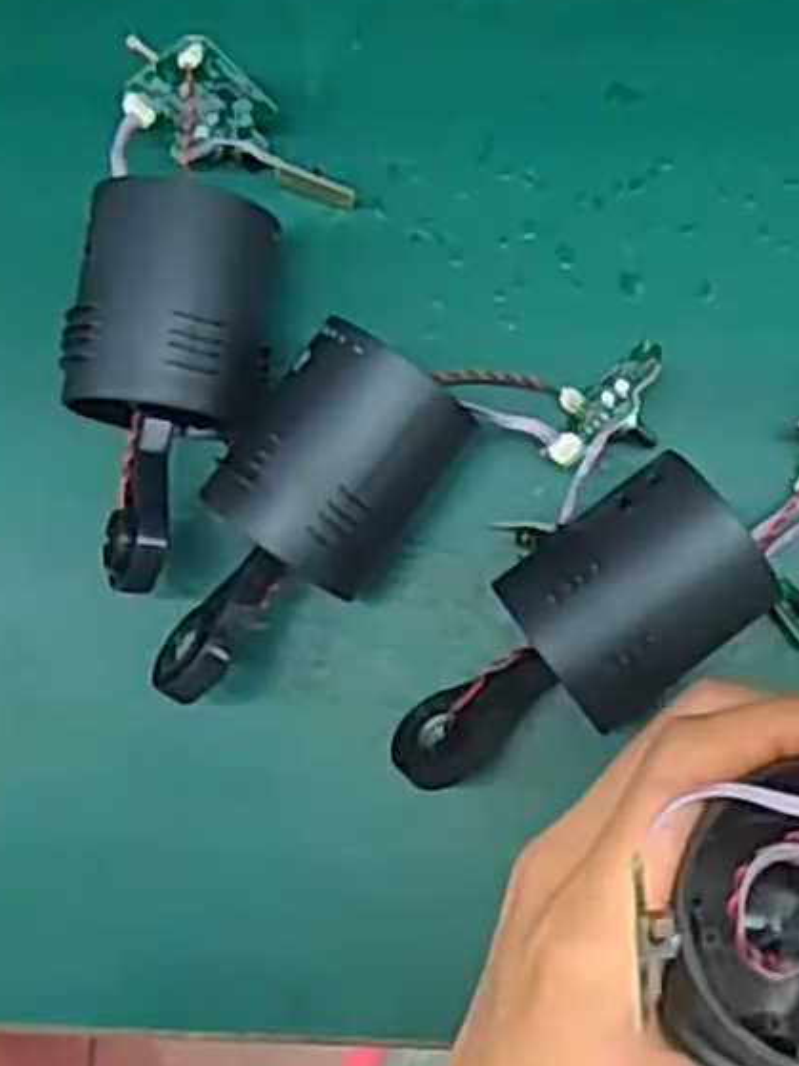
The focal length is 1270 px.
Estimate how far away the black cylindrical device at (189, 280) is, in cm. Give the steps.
Edge pixels: (235, 63), (116, 592)
Actual size ≈ 16.3 cm
Size in pixels = √((235 - 116)² + (592 - 63)²) = 542 px
Distance = focal length · actual size / size in pixels = 1270 · 16.3 / 542 = 38.2 cm
